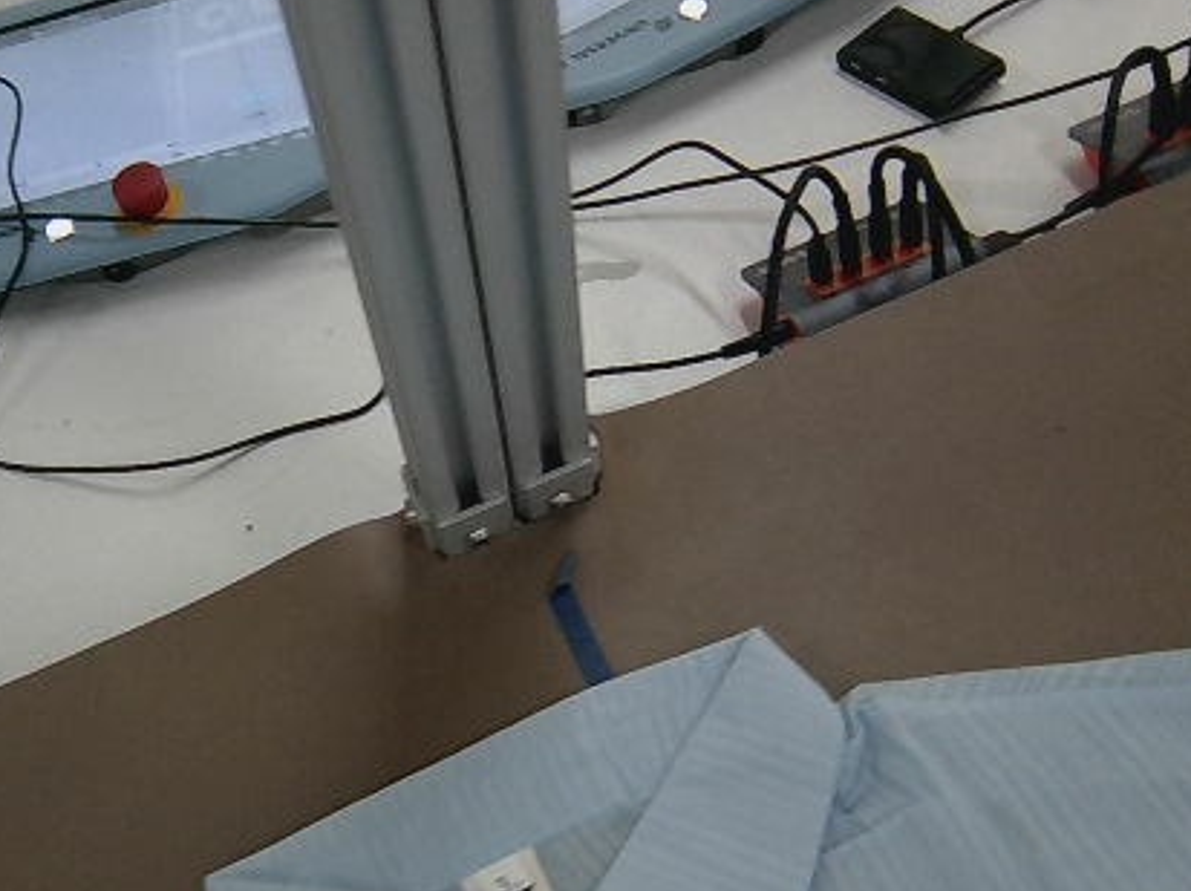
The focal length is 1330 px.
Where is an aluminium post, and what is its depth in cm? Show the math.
Position in the image: (457, 246)
Endpoints: (351, 257), (569, 201)
Size in pixels = sqrt((569 - 351)^2 + (257 - 201)^2) = 225 px
Real size: about 6.2 cm
Distance from the camera = focal length * real size / size in pixels = 1330 * 6.2 / 225 = 36.6 cm
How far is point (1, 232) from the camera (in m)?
0.726
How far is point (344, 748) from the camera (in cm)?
46.3
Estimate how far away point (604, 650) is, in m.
0.463
